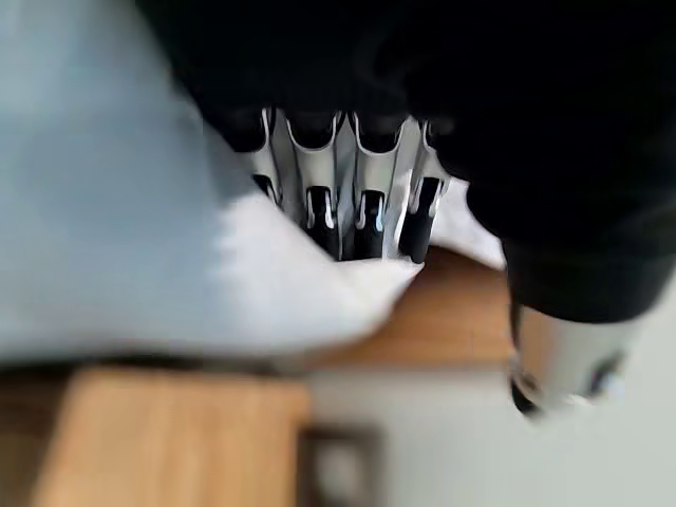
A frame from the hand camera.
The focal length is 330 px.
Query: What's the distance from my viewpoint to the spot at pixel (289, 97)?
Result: 63 mm.
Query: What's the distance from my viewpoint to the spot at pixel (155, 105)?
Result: 94 mm.
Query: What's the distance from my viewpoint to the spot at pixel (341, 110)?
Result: 66 mm.
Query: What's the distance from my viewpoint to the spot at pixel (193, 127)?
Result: 99 mm.
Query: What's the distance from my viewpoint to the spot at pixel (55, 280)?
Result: 121 mm.
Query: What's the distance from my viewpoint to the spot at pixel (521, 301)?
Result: 87 mm.
